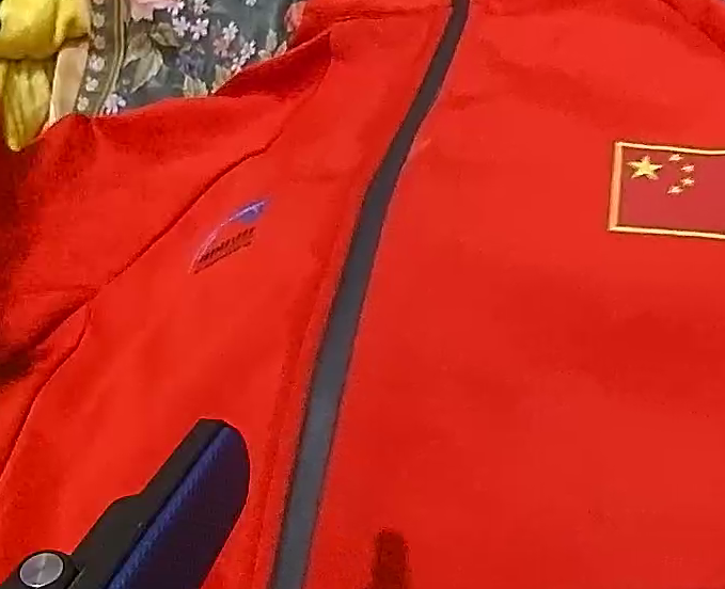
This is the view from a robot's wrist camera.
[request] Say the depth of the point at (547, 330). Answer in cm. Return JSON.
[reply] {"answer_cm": 18.5}
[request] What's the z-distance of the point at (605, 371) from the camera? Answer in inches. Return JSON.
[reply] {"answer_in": 6.8}
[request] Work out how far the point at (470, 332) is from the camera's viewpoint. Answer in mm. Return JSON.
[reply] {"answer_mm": 193}
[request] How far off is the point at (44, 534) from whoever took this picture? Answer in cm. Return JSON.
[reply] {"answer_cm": 23.1}
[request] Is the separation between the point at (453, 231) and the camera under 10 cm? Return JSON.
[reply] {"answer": false}
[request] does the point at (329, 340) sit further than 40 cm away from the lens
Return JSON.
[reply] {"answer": false}
